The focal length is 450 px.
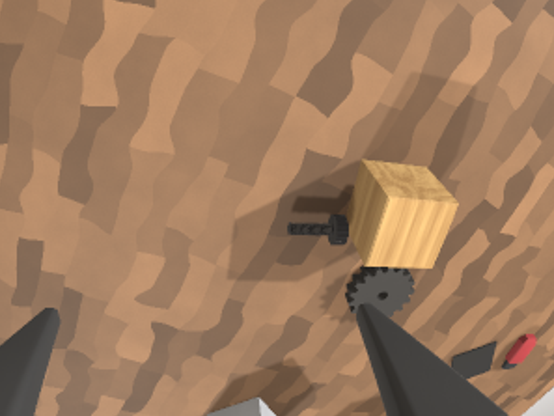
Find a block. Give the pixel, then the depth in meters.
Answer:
(400, 215), 0.233 meters

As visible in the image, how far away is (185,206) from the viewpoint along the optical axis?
26.1 centimetres

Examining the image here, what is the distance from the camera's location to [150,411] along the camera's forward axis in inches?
14.37

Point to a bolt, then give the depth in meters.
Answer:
[332,228], 0.272 meters

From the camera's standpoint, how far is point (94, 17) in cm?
19.6

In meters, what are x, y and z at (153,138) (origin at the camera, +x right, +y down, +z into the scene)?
(-0.066, -0.038, 0.236)

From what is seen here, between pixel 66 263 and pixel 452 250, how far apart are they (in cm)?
27.1

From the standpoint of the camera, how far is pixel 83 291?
28.2 cm

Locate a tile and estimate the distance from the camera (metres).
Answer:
(474,360), 0.395 metres

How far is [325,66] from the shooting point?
231 millimetres

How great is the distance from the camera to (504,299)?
356 millimetres

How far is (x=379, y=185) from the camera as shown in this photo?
23.7 centimetres

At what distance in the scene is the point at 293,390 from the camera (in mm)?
375

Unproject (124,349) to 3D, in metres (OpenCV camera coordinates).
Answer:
(-0.116, 0.109, 0.318)

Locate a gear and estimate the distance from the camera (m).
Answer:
[379,288], 0.306 m
